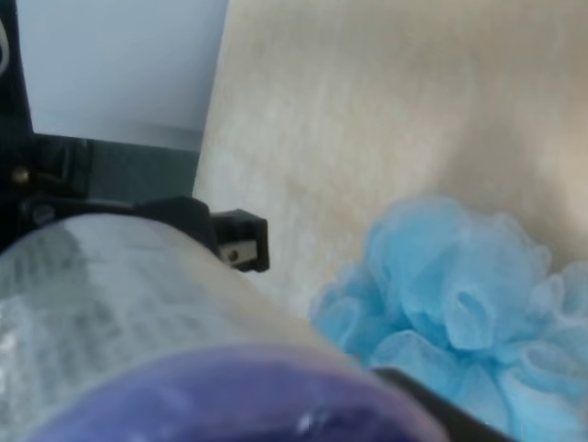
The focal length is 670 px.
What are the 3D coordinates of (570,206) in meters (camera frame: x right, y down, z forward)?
(0.147, -0.008, 0.358)

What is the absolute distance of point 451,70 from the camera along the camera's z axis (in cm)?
46.5

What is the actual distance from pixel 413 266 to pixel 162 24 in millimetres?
658

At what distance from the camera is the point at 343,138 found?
1.932 ft

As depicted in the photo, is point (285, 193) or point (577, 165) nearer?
point (577, 165)

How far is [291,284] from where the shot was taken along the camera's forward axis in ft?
2.166

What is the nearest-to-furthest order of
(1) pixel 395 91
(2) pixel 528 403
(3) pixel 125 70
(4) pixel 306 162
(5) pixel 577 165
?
(2) pixel 528 403
(5) pixel 577 165
(1) pixel 395 91
(4) pixel 306 162
(3) pixel 125 70

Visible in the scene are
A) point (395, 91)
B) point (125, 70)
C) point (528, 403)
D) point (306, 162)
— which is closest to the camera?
point (528, 403)

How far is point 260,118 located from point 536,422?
557mm

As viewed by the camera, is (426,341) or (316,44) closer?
(426,341)

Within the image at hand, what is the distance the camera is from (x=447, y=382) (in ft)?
0.889

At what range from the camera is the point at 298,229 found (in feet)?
2.159

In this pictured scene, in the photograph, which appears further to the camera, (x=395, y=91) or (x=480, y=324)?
(x=395, y=91)

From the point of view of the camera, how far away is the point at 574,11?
0.367 metres

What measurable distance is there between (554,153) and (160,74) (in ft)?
2.041

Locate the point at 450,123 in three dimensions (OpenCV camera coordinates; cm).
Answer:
(10.6, -6.6, 46.0)

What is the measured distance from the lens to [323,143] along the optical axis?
0.622 metres

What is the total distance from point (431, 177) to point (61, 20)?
21.45 inches

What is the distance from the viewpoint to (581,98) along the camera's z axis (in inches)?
14.02

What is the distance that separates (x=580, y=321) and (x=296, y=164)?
40.7cm

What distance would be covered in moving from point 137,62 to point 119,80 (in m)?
0.032

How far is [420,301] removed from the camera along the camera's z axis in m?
0.286

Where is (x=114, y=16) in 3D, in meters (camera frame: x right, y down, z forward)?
(-0.215, -0.244, 0.833)
